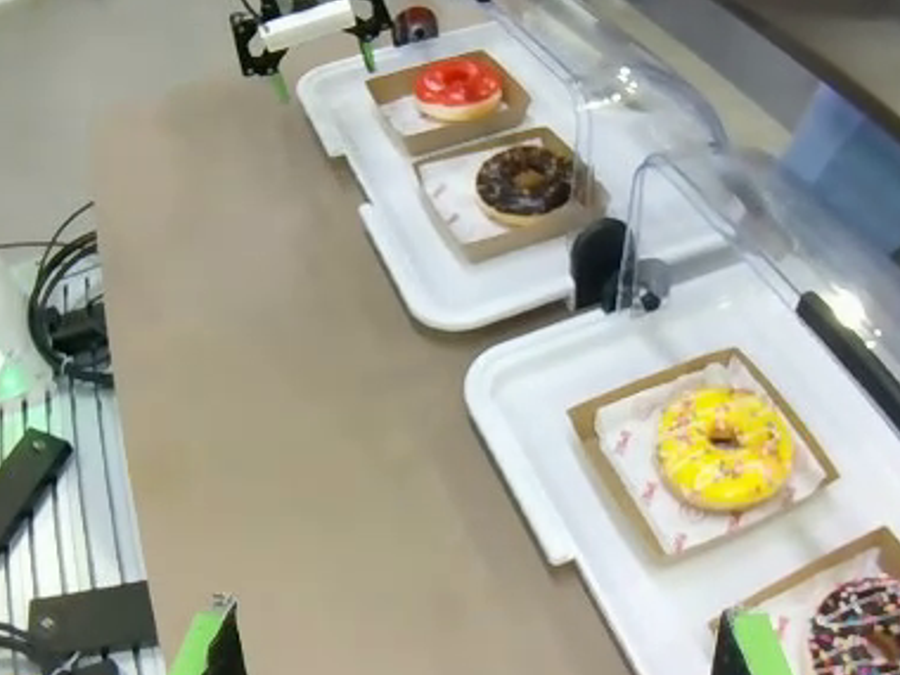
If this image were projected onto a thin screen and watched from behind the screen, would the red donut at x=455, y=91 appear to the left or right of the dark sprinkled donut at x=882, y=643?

right

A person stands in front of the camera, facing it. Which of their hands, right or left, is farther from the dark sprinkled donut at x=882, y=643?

right

